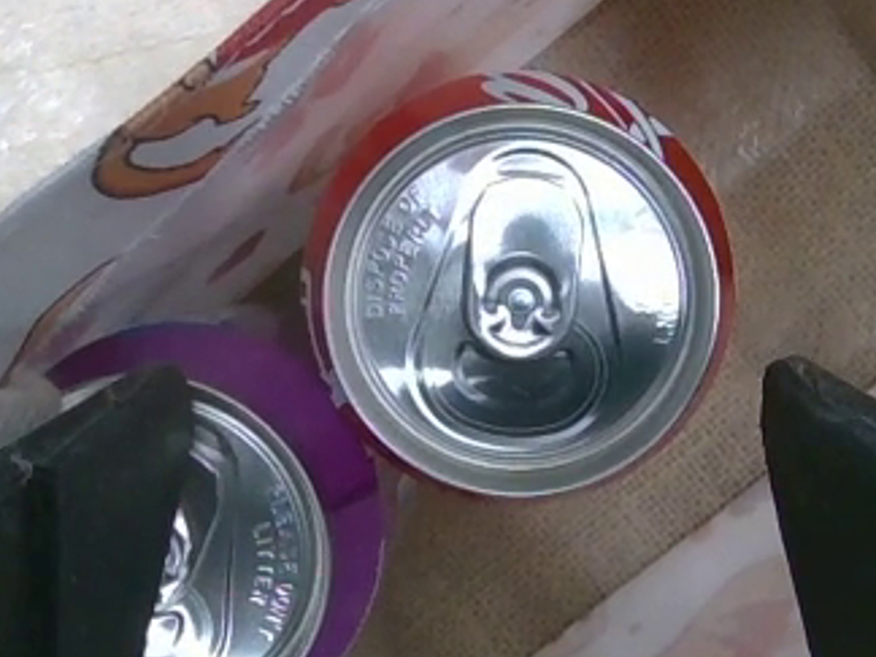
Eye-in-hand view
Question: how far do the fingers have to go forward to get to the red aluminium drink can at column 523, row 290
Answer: About 0.7 cm along the axis.

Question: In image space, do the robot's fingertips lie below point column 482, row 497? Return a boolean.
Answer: False.

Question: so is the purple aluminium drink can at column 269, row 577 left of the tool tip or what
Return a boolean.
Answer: true

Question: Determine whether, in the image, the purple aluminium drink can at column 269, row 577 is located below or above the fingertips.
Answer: In the image, the purple aluminium drink can at column 269, row 577 is below the fingertips.

